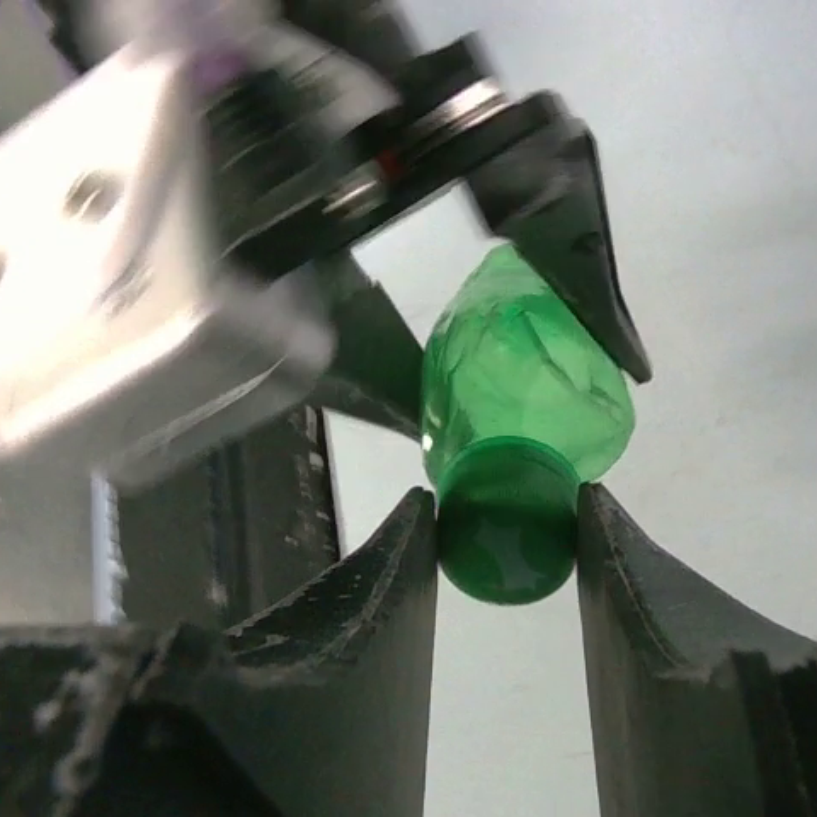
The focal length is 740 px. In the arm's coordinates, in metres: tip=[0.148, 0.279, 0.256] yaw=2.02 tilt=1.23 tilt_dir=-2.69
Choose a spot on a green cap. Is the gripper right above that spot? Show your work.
Green cap: pixel (508, 484)
Where the gripper would land: (526, 604)
Error right in the picture ≈ 0.001 m
Error up in the picture ≈ 0.000 m
Picture right, in the arm's axes = (cos(yaw), sin(yaw)) = (cos(2.02), sin(2.02)) = (-0.434, 0.901)
Picture up, in the arm's axes = (-sin(yaw), cos(yaw)) = (-0.901, -0.434)
Move = error right · picture right + error up · picture up = 0.001 · (-0.434, 0.901) + 0.000 · (-0.901, -0.434) = (0.000, 0.001) m
New position = tip + move = (0.148, 0.279) + (0.000, 0.001) = (0.148, 0.280) m
Length of the move = √(0.000² + 0.001²) = 0.001 m
Lined up (within 0.02 m)? 0.001 < 0.02, so yes
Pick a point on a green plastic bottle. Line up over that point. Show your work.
Green plastic bottle: pixel (508, 353)
Where the gripper would land: (526, 604)
Error right in the picture ≈ -0.001 m
Error up in the picture ≈ 0.040 m
Picture right, in the arm's axes = (cos(yaw), sin(yaw)) = (cos(2.02), sin(2.02)) = (-0.434, 0.901)
Picture up, in the arm's axes = (-sin(yaw), cos(yaw)) = (-0.901, -0.434)
Move = error right · picture right + error up · picture up = -0.001 · (-0.434, 0.901) + 0.040 · (-0.901, -0.434) = (-0.036, -0.018) m
New position = tip + move = (0.148, 0.279) + (-0.036, -0.018) = (0.112, 0.261) m
Length of the move = √((-0.036)² + (-0.018)²) = 0.040 m
Lined up to begin with (within 0.02 m)? 0.040 ≥ 0.02, so no
